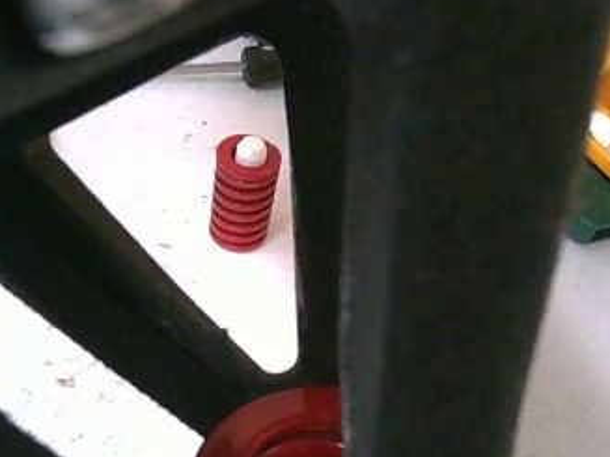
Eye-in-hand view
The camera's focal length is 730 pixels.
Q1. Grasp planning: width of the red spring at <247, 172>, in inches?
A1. 1.1 inches

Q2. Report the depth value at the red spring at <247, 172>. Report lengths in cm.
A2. 32.2 centimetres

